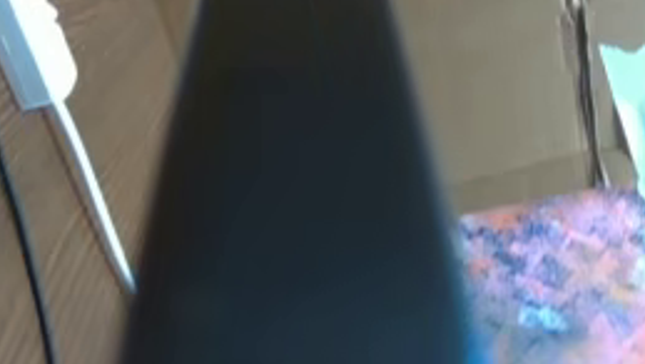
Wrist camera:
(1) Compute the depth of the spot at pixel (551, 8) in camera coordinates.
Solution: From the viewpoint of this photo, the spot at pixel (551, 8) is 34.5 in away.
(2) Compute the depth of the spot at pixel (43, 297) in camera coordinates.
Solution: From the viewpoint of this photo, the spot at pixel (43, 297) is 18.8 in away.
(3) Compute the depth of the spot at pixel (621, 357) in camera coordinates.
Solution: From the viewpoint of this photo, the spot at pixel (621, 357) is 41.6 in away.
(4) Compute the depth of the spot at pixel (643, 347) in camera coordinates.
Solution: From the viewpoint of this photo, the spot at pixel (643, 347) is 41.4 in away.
